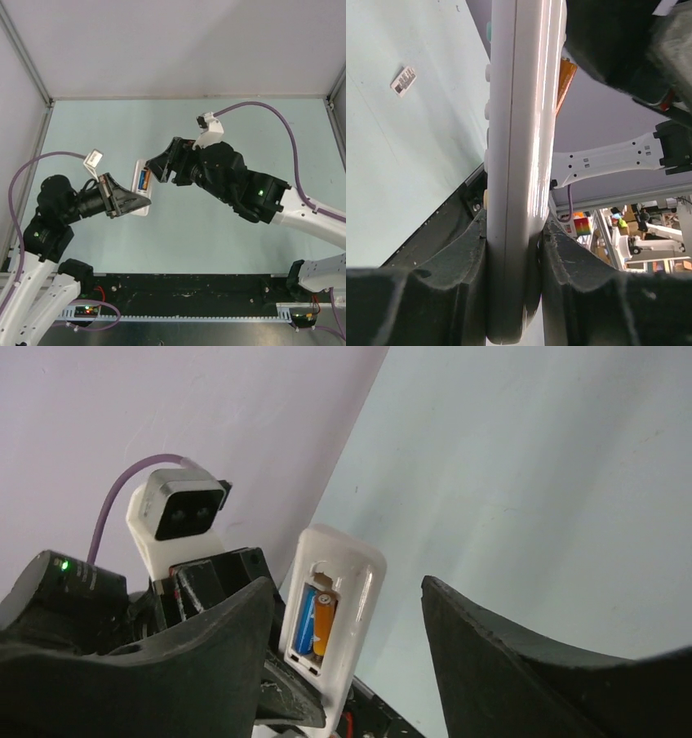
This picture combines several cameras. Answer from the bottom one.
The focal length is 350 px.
How far is the blue battery at (304, 620) laterally from where the fingertips are? Roughly is fine.

left 2 cm

